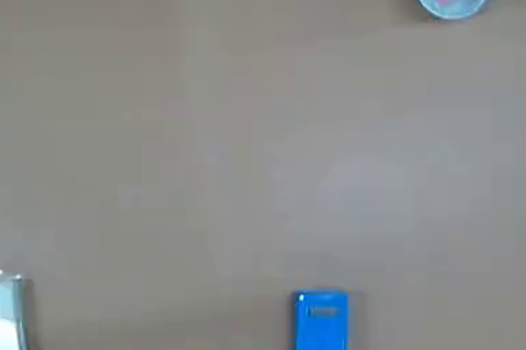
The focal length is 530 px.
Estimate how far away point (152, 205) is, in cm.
55.4
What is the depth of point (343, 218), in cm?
56.0
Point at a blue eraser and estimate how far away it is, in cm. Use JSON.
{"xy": [321, 309], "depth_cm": 53.1}
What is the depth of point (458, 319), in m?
0.568
